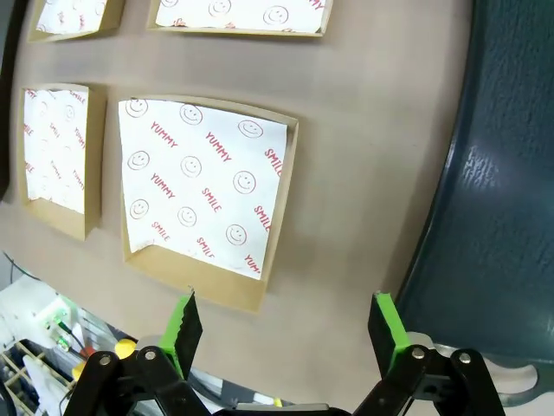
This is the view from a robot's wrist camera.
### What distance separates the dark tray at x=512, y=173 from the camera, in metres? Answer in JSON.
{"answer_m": 0.174}

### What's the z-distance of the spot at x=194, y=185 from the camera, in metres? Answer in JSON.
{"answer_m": 0.246}

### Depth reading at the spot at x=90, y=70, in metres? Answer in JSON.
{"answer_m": 0.243}

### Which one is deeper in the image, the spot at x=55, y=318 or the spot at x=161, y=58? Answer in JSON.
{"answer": "spot at x=55, y=318"}

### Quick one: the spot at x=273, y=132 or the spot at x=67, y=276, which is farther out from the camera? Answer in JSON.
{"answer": "spot at x=67, y=276"}

